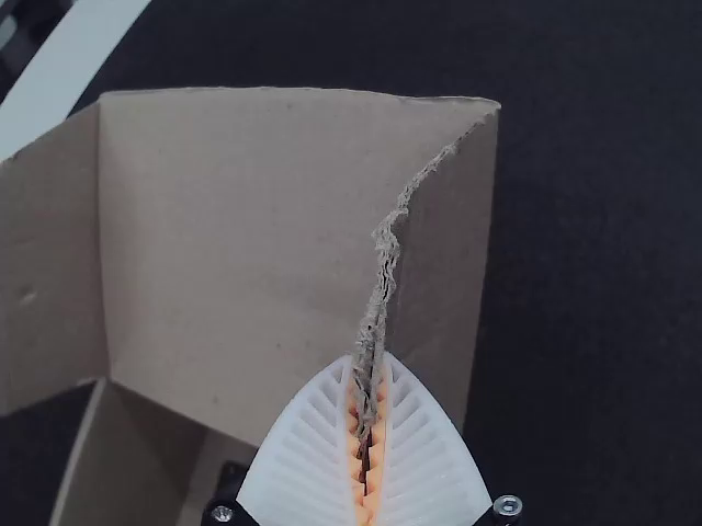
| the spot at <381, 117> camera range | 7 inches |
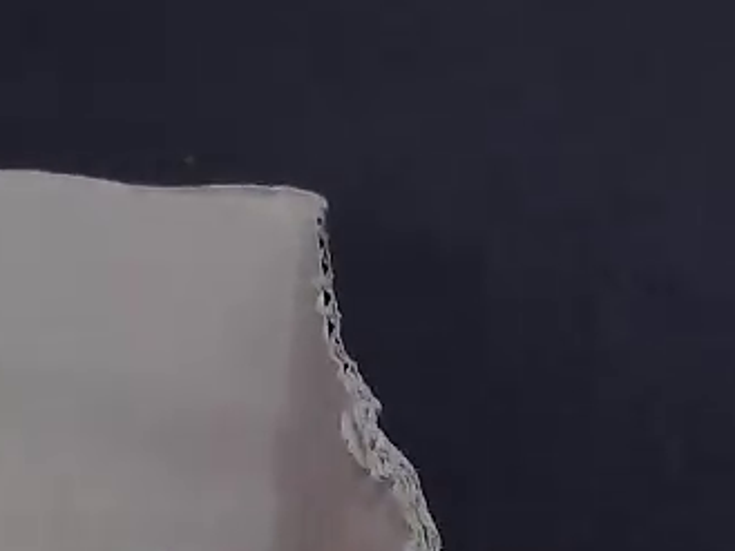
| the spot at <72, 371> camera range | 7 inches |
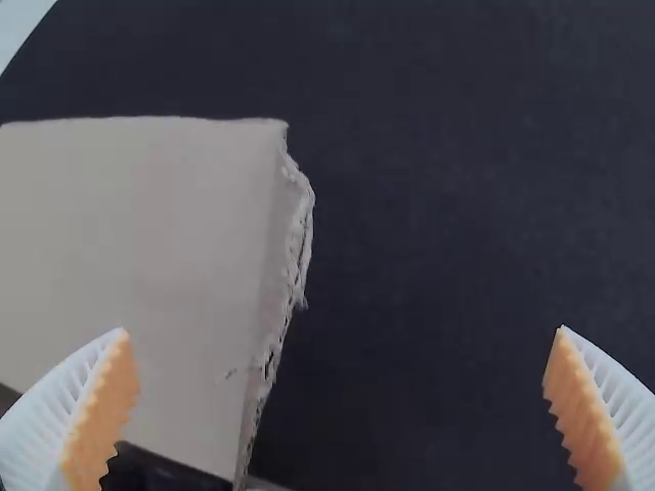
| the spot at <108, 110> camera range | 18 inches |
